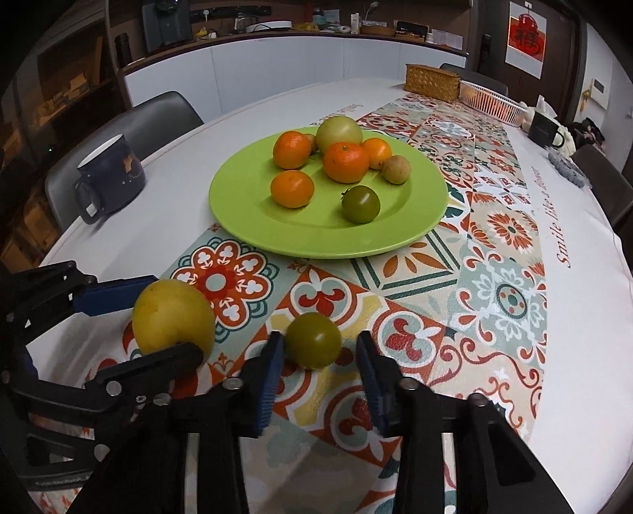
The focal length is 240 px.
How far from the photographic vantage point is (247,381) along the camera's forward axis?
83mm

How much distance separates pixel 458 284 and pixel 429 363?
0.210ft

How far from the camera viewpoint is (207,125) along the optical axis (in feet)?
1.300

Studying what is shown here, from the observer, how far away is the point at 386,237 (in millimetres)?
157

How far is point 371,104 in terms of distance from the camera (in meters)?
0.427

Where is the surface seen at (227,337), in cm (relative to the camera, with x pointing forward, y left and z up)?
(13.8, 5.7, -4.0)

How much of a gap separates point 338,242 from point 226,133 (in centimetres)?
34.0

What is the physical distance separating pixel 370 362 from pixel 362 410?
37mm

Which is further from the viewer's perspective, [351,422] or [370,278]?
[370,278]

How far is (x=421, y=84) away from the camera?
1.718 feet

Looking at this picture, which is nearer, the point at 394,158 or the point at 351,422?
the point at 351,422

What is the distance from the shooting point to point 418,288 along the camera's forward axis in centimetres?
15.4

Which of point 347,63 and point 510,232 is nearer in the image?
point 510,232

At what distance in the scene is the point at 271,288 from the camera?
159 mm

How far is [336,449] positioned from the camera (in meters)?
0.099

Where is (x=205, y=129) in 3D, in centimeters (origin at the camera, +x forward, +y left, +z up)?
(38.4, 22.7, 28.4)

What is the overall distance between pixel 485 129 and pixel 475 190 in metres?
0.358

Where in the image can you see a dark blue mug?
[111,173]
